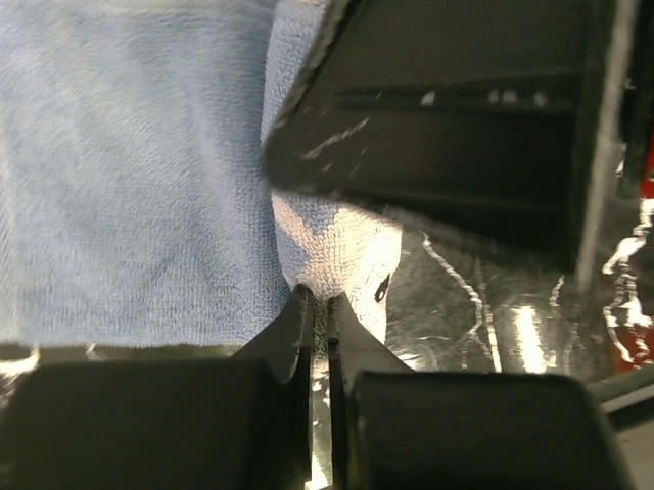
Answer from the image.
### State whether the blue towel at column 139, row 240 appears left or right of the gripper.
left

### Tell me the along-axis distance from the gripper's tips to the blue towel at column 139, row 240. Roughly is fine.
About 0.02 m.

